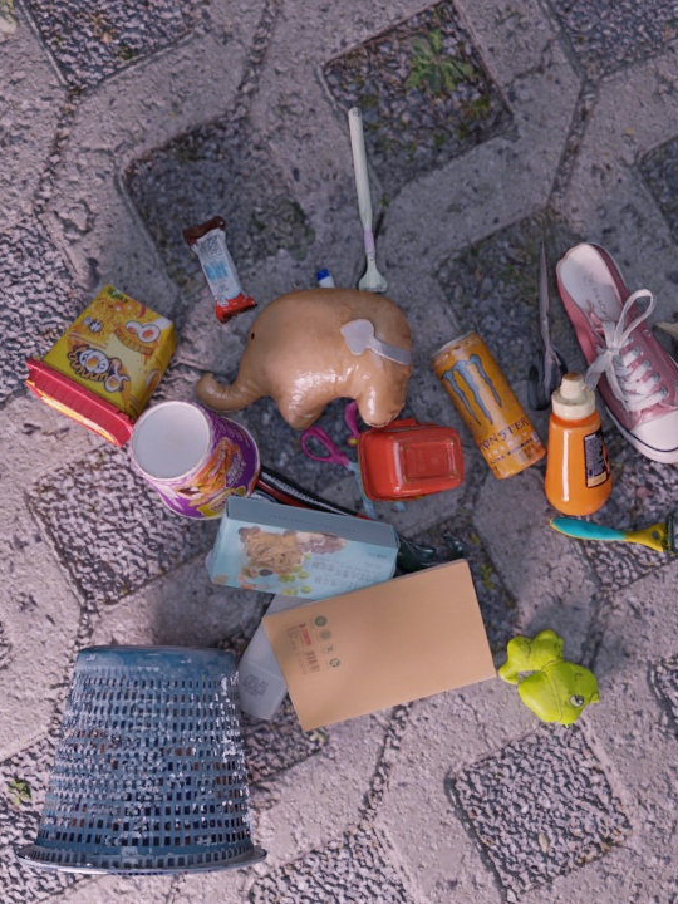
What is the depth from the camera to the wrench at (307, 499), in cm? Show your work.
Edges: (257, 479), (465, 556)
Actual size parallel to the image plane ≈ 22.5 cm
Size in the image = sqrt((465 - 257)^2 + (556 - 479)^2) = 222 px
Focal length ≈ 1150 px
Depth = focal length * actual size / size in the image = 1150 * 22.5 / 222 = 116.6 cm
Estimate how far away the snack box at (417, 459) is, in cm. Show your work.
Edges: (357, 458), (463, 458)
Actual size parallel to the image plane ≈ 10.4 cm
Size in the image = 463 - 357 = 106 px
Depth = focal length * actual size / size in the image = 1150 * 10.4 / 106 = 112.8 cm
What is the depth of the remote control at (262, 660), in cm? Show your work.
Edges: (283, 595), (254, 717)
Actual size parallel to the image plane ≈ 12.7 cm
Size in the image = sqrt((283 - 254)^2 + (717 - 595)^2) = 125 px
Depth = focal length * actual size / size in the image = 1150 * 12.7 / 125 = 116.8 cm
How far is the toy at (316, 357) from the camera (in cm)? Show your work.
Edges: (195, 383), (411, 375)
Actual size parallel to the image plane ≈ 21.2 cm
Size in the image = sqrt((411 - 195)^2 + (383 - 375)^2) = 216 px
Depth = focal length * actual size / size in the image = 1150 * 21.2 / 216 = 112.9 cm
